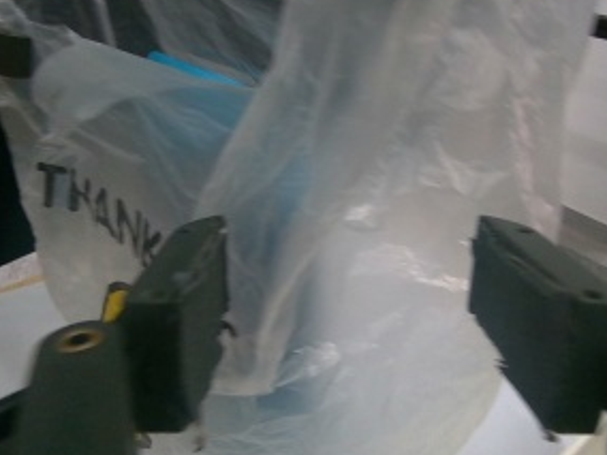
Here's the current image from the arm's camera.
Of pixel (191, 240) and pixel (5, 182), the lower depth value goes to pixel (191, 240).
The camera's distance to pixel (3, 368) comes out to 15.8 inches.
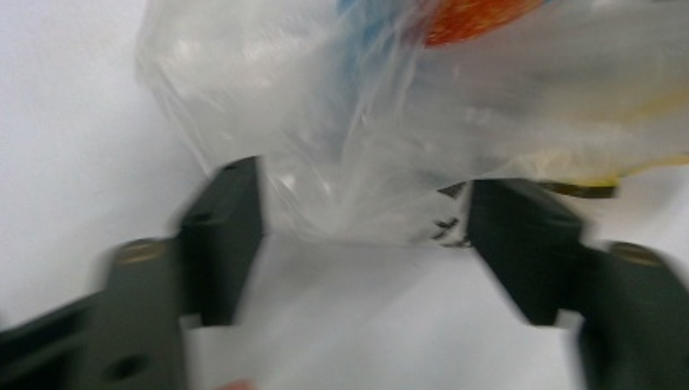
Of pixel (163, 24) and pixel (267, 323), the lower depth value goes to pixel (267, 323).
The camera's distance to pixel (542, 219) comes out to 3.1 inches.
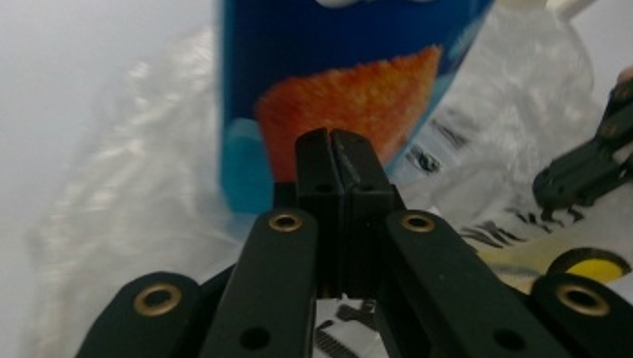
Of pixel (94, 102) and pixel (330, 100), the lower depth value goes to pixel (330, 100).
The camera's distance to pixel (143, 73) comes out to 9.5 inches.
